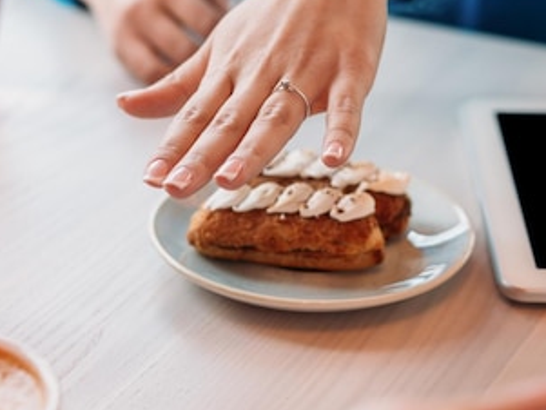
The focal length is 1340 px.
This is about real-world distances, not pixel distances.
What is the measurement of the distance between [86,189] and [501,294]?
299mm

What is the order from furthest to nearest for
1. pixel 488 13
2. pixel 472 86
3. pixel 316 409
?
pixel 488 13, pixel 472 86, pixel 316 409

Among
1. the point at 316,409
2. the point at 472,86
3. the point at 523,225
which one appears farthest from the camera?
the point at 472,86

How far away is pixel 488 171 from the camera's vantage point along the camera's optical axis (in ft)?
3.10

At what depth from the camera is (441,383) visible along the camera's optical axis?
28.9 inches

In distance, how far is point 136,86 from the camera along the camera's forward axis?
1.11 meters

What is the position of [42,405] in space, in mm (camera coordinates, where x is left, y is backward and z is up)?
(98, -577, -85)

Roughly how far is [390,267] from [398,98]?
1.02 feet

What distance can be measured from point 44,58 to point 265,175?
0.39 metres

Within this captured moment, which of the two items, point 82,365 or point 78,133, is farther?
point 78,133

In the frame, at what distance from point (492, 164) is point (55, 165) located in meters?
0.31

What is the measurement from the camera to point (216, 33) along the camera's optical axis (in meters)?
0.88

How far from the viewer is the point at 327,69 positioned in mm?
845

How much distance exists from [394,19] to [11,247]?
0.56 meters

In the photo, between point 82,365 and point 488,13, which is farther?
point 488,13

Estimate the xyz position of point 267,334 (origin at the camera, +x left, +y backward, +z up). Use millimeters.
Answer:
(3, -774, -74)

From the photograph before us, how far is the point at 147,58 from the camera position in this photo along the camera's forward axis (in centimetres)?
112

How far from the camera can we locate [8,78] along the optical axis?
1.11 meters

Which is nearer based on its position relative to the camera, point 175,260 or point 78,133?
point 175,260

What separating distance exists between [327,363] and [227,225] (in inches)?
4.4

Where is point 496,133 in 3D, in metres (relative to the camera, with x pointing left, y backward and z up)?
(-0.17, -1.01, 0.05)

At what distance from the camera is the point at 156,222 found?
85 cm

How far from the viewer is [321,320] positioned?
2.58 ft
